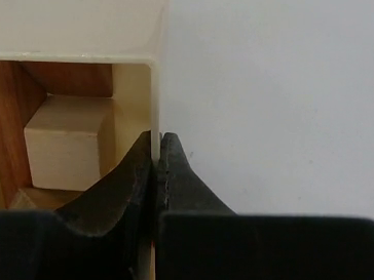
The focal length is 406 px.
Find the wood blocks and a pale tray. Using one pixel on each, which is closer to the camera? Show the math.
Wood blocks: at (68, 147), depth ≈ 18.1 cm
Pale tray: at (32, 18), depth ≈ 14.3 cm
Depths: 14.3 < 18.1
Answer: pale tray
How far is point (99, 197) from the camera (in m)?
0.087
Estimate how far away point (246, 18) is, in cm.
39.3
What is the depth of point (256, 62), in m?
0.398
